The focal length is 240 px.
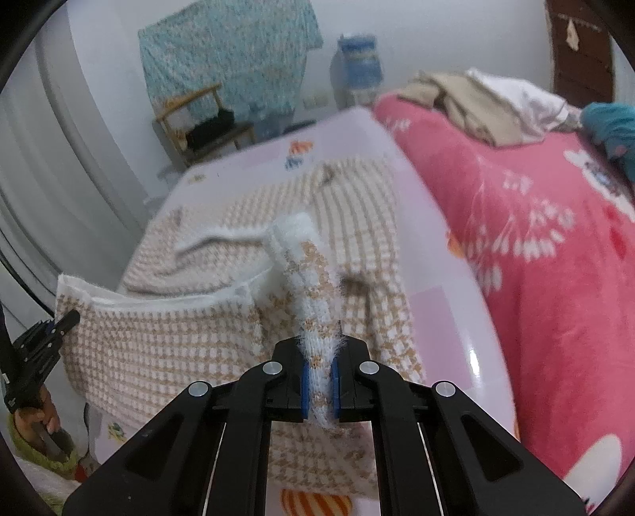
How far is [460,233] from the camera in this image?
243 millimetres

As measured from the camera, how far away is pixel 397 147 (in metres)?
0.39

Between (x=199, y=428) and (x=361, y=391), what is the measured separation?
0.172 feet

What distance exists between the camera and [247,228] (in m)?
0.29

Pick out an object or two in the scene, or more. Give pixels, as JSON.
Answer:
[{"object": "red blanket", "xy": [535, 246]}]

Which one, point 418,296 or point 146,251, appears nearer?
point 418,296

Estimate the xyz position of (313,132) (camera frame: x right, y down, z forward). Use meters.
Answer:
(-0.026, -0.320, 0.552)

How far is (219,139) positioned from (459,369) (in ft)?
4.33

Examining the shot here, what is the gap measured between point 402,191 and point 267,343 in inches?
10.06

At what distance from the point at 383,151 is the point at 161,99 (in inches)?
76.47

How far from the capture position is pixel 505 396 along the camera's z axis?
137 mm

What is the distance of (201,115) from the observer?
1469mm

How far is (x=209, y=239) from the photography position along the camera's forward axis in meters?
0.29

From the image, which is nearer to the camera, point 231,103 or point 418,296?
point 418,296

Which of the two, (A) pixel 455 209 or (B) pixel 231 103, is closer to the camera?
(A) pixel 455 209

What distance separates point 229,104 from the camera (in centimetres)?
145.0

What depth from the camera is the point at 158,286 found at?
284 mm

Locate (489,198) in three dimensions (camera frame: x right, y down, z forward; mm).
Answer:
(195, -73, 233)
